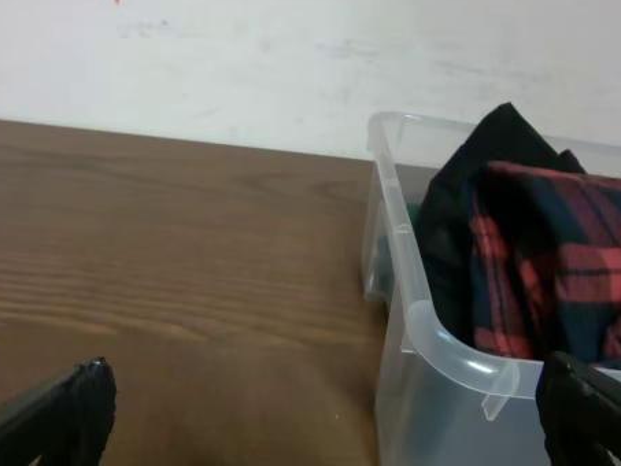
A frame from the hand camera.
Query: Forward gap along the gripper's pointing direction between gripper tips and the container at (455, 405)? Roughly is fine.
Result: 0.05 meters.
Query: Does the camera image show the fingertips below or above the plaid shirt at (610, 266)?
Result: Below.
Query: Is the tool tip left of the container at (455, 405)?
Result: Yes.
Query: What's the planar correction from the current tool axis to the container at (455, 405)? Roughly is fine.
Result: Right 0.06 meters and down 0.07 meters.
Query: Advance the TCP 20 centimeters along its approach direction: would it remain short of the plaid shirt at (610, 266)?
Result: No.
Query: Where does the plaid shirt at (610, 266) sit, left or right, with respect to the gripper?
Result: Right.
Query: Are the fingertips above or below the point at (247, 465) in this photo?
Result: Above.
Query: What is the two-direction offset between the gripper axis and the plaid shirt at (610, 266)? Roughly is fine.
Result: Right 0.14 meters and down 0.04 meters.
